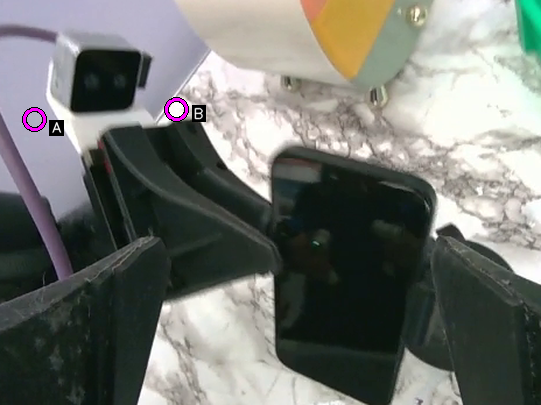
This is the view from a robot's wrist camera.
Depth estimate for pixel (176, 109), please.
about 682 millimeters
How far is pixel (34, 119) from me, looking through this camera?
about 637 millimeters
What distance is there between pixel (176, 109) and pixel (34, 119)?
about 186 millimeters
